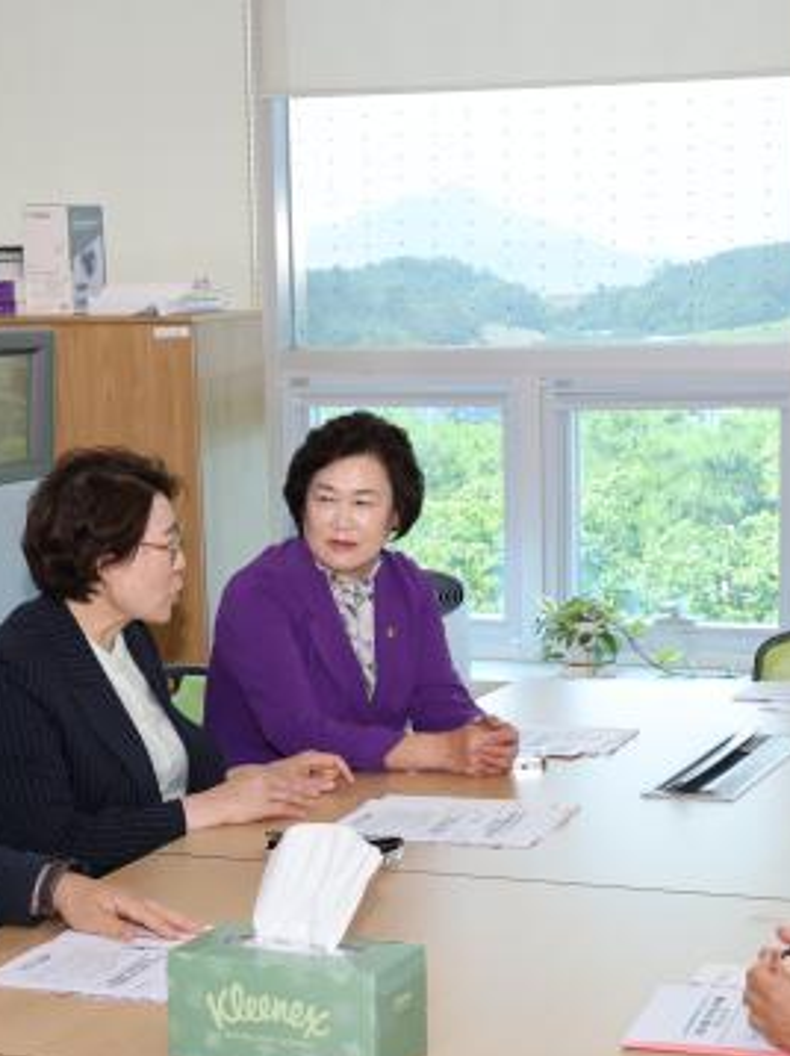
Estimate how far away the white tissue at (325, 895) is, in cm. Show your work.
Opposite edges: (340, 823), (280, 948)
Physical size: about 14.4 cm
Size in pixels = sqrt((340 - 280)^2 + (948 - 823)^2) = 139 px
Focal length: about 2090 px
Depth = focal length * physical size / size in pixels = 2090 * 14.4 / 139 = 216.5 cm
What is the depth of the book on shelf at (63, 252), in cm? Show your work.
Opposite edges: (63, 204), (63, 314)
Physical size: about 29.0 cm
Size in pixels = 314 - 204 = 110 px
Depth = focal length * physical size / size in pixels = 2090 * 29.0 / 110 = 551.0 cm
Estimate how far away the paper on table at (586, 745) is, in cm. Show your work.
Opposite edges: (519, 737), (636, 737)
Physical size: about 21.3 cm
Size in pixels = 636 - 519 = 117 px
Depth = focal length * physical size / size in pixels = 2090 * 21.3 / 117 = 380.5 cm
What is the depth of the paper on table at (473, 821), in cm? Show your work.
Opposite edges: (346, 815), (562, 826)
Physical size: about 33.5 cm
Size in pixels = sqrt((562 - 346)^2 + (826 - 815)^2) = 216 px
Depth = focal length * physical size / size in pixels = 2090 * 33.5 / 216 = 324.1 cm
